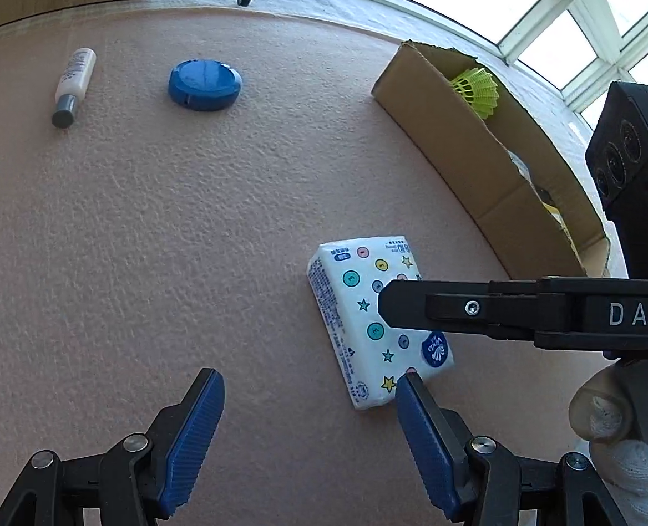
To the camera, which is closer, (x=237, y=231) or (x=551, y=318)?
(x=551, y=318)

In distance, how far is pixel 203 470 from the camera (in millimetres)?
113

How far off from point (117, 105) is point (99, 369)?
163 mm

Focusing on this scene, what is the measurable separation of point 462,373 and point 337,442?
95 millimetres

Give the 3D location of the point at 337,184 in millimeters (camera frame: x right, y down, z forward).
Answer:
(9, -50, 215)

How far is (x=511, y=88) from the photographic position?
2.059 feet

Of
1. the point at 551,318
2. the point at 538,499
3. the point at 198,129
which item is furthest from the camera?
the point at 198,129

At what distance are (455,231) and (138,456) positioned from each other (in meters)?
0.24

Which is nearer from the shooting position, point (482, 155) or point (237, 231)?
point (237, 231)

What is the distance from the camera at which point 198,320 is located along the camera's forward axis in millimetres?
142

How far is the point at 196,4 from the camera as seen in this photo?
0.27 m

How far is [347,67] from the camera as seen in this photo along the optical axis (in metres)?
0.30

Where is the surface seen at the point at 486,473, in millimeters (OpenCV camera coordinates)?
(37, 45, 59)

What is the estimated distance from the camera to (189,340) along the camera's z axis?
0.14 metres

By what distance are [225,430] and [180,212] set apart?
0.350 feet

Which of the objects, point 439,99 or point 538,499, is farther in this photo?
point 439,99

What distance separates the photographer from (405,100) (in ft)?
0.87

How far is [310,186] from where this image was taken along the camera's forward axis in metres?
0.20

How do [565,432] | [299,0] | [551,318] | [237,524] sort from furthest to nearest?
[299,0]
[565,432]
[237,524]
[551,318]

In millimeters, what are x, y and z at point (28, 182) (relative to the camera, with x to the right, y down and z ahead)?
(-157, -47, 129)

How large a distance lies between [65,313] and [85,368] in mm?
26

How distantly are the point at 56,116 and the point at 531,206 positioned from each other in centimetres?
31.8

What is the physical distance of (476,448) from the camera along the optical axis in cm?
6.7
